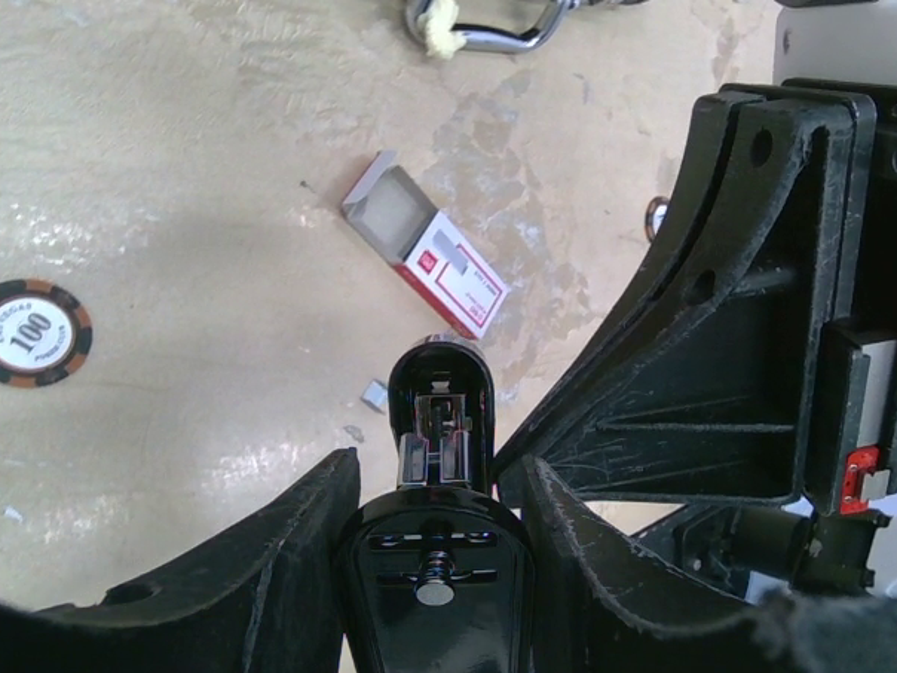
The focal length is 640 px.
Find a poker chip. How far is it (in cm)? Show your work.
Location: (25, 320)
Opposite edges: (25, 280), (25, 387)
Size in the image = 387 − 280 = 107 px
Real size ≈ 3.9 cm
Distance from the camera = focal length × real size / size in the image = 640 × 3.9 / 107 = 23.3 cm
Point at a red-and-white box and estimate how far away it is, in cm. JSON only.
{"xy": [392, 214], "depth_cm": 32.2}
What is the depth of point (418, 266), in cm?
32.8
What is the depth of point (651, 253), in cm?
17.7
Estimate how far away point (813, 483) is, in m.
0.162
